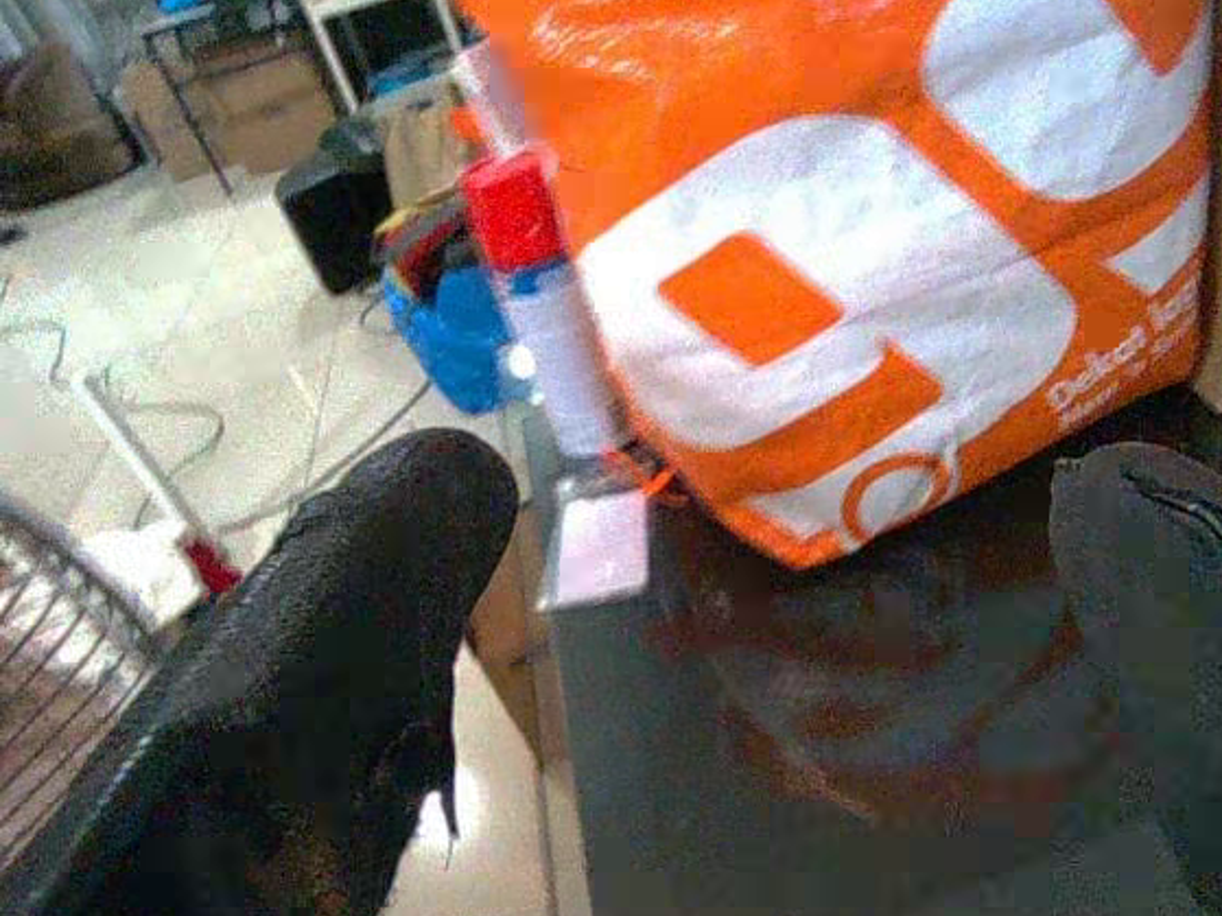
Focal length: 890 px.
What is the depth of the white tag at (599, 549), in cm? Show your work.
Actual span ≈ 5.0 cm
Edge pixels: (560, 551), (646, 548)
Span in pixels = sqrt((646 - 560)^2 + (551 - 548)^2) = 86 px
Depth = focal length * actual span / span in pixels = 890 * 5.0 / 86 = 51.7 cm
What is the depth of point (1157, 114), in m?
0.36
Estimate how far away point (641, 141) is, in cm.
34.4
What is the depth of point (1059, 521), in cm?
9.9
